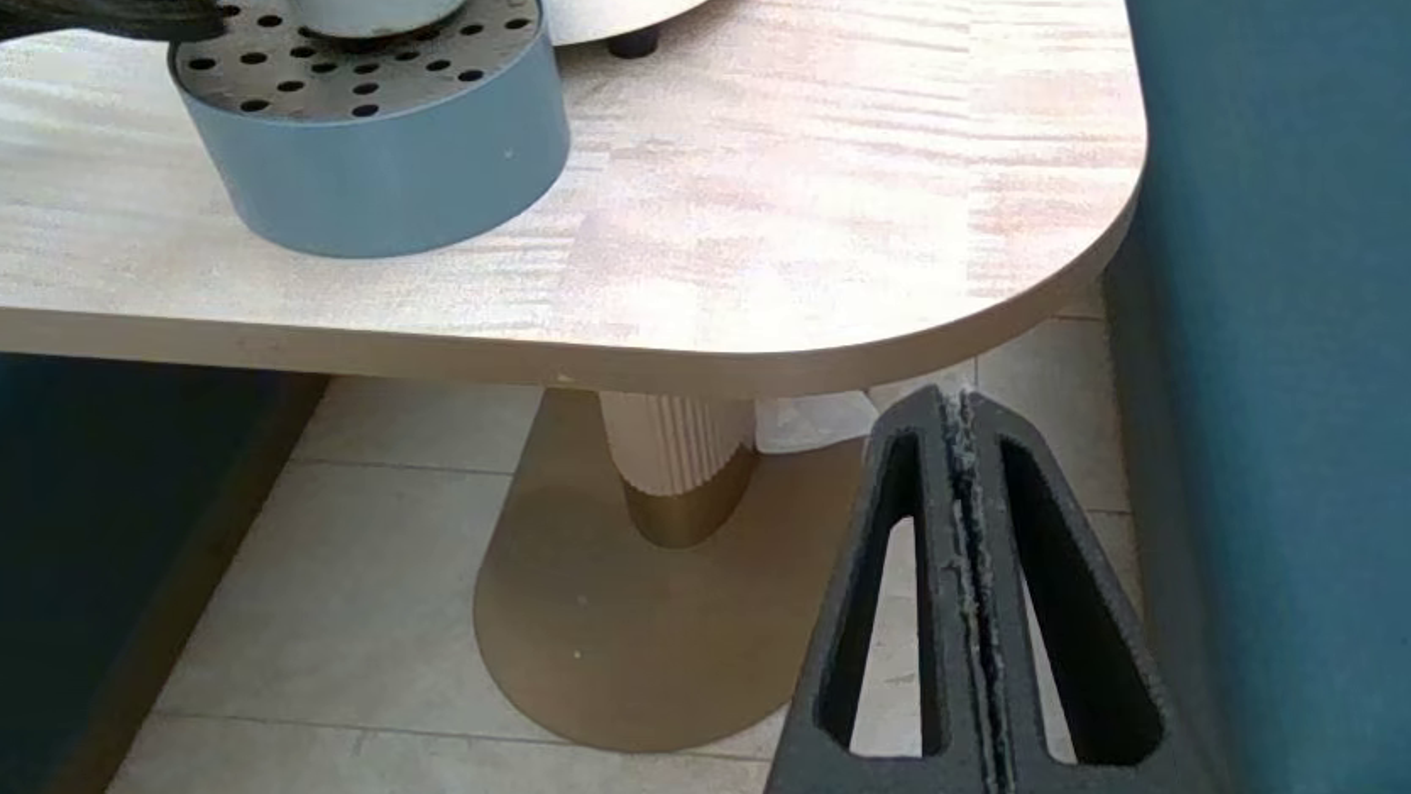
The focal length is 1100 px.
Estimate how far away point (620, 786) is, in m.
1.029
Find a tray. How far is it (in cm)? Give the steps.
Location: (373, 168)
Opposite edges: (191, 121), (561, 100)
Span in the image = √((561 - 191)² + (121 - 100)²) = 371 px
Real span ≈ 11.4 cm
Depth = focal length · real span / span in the image = 1100 · 11.4 / 371 = 33.8 cm
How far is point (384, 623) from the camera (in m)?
1.134
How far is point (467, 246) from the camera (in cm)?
36.7
